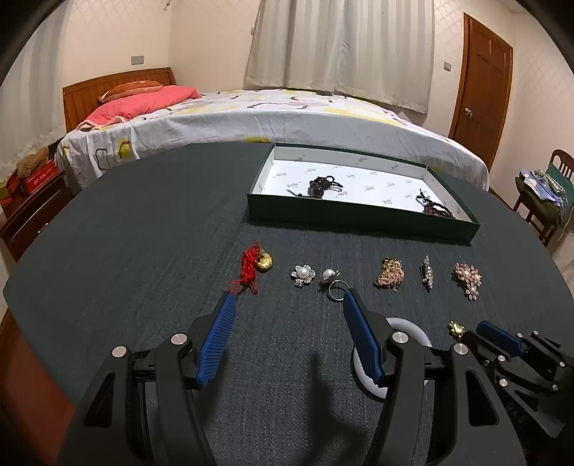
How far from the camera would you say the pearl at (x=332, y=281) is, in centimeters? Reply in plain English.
From the viewpoint of this photo, the pearl at (x=332, y=281) is 19.0 centimeters away.
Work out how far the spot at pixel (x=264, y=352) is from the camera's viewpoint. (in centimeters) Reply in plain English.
The spot at pixel (x=264, y=352) is at a depth of 14.6 centimeters.
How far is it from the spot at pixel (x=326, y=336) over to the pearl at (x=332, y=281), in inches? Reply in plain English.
A string stretched from the spot at pixel (x=326, y=336) to the pearl at (x=332, y=281) would measure 2.0 inches.
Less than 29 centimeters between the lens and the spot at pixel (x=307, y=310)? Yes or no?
Yes.
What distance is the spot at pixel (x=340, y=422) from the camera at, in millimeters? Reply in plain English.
The depth of the spot at pixel (x=340, y=422) is 105 millimeters.
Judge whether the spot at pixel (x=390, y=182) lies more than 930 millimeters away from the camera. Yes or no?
No.
